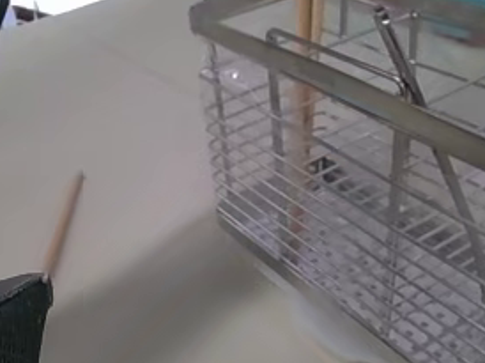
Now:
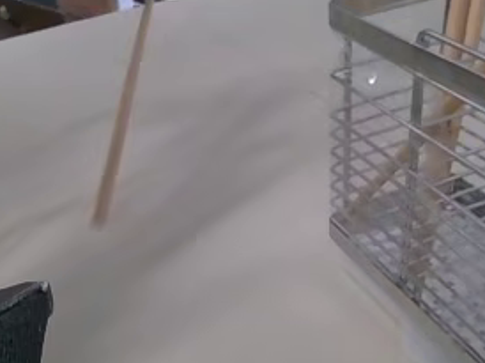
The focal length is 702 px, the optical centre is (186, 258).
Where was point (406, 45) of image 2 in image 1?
[259, 42]
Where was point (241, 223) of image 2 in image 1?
[136, 222]
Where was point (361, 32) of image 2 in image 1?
[220, 34]
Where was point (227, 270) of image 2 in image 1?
[126, 265]
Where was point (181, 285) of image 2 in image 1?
[84, 285]
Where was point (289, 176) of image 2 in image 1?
[177, 173]
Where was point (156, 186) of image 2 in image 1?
[52, 195]
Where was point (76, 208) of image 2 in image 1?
out of view
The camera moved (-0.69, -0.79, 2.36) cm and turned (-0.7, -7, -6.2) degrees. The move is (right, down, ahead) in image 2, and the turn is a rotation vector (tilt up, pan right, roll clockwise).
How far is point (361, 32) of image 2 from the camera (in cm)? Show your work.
In image 1: (220, 34)
Lens distortion: small
Corrected for the turn = (220, 34) rotated by (0.7, 7, 6.2) degrees = (332, 31)
Disparity in x = 332 − 361 = -29 px
Pixels from centre = 332 − 186 = 146 px
Depth = (focal length × move right − pixels from centre × move ahead) / disparity = (702 × (-0.69) − 146 × 2.36) / (-29) = (-484.38 − 344.56) / (-29) = -828.94 / (-29) = 28.6 cm
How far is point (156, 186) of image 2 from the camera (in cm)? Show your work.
In image 1: (52, 195)
Lens distortion: small
Corrected for the turn = (52, 195) rotated by (0.7, 7, 6.2) degrees = (147, 178)
Disparity in x = 147 − 156 = -9 px, too small to triangulate
Estimated depth ≈ 45.2 cm
